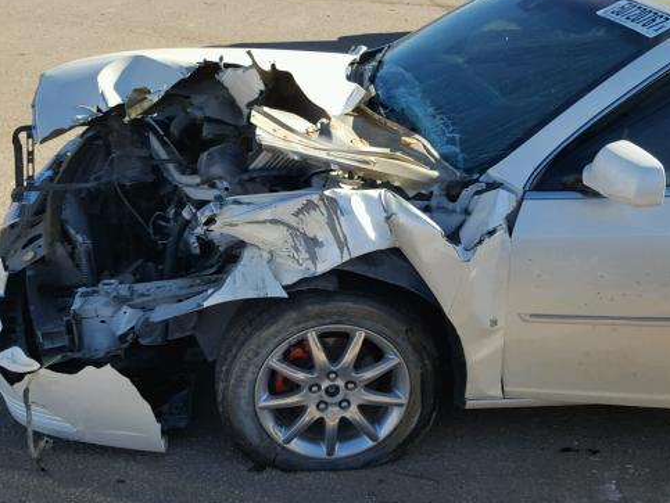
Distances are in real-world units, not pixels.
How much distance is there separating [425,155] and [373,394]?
836 mm

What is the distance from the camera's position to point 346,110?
382 cm

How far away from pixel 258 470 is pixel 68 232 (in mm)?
1203

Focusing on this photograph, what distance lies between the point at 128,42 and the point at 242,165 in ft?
20.2

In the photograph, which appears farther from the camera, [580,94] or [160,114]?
[160,114]

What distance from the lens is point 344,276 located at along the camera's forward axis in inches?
137

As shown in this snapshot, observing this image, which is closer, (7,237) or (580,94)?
(580,94)

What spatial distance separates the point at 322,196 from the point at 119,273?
1175 mm

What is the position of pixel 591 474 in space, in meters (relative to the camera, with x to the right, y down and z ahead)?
(0.90, 0.78, 3.66)

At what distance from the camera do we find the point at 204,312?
358cm

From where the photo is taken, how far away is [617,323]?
11.0 ft

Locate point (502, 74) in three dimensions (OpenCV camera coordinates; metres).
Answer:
(0.63, -0.67, 3.92)

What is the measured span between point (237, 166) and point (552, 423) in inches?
60.0

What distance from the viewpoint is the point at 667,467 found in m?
3.71

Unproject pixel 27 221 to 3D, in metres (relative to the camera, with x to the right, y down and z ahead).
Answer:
(-1.19, -0.12, 4.09)

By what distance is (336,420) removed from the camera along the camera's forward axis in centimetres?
360

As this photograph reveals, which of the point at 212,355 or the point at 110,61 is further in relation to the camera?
the point at 110,61

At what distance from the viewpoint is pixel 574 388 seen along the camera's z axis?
11.5 ft

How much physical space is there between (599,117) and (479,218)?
51cm

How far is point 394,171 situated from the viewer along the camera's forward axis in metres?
3.50

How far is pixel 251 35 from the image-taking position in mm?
10111
